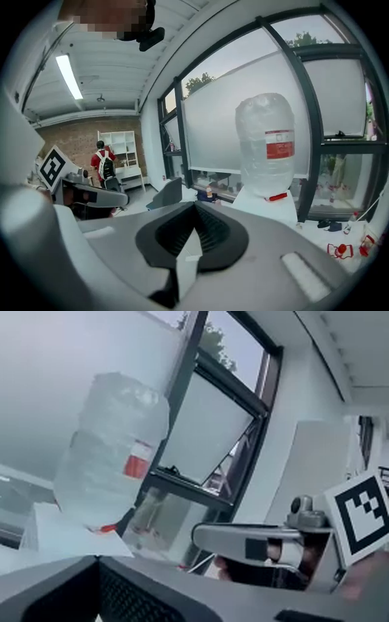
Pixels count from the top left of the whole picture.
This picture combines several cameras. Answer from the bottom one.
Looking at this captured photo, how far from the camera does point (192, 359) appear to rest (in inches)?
48.96

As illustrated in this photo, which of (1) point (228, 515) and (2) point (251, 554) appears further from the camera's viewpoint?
(1) point (228, 515)

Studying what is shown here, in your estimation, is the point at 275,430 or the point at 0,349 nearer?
the point at 0,349

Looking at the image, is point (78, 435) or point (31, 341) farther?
point (31, 341)

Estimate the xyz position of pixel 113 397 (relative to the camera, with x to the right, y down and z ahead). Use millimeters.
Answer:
(-196, -180, 474)

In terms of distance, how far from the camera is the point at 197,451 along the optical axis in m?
1.59

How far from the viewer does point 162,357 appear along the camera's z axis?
1.18 m

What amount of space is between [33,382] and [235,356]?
1.56 metres

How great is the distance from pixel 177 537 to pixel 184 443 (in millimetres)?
784

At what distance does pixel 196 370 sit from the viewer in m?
1.32

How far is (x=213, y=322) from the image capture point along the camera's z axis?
1.48 meters

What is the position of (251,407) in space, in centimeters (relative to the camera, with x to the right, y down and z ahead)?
(47.4, -46.6, 171.0)

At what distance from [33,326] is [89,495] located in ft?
3.20

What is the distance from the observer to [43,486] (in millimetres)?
872

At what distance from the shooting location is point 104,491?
485mm

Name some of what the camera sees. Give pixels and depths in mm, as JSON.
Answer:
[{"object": "bottle", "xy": [111, 448], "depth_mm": 471}]

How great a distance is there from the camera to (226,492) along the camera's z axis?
72.29 inches

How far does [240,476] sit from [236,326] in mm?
1265
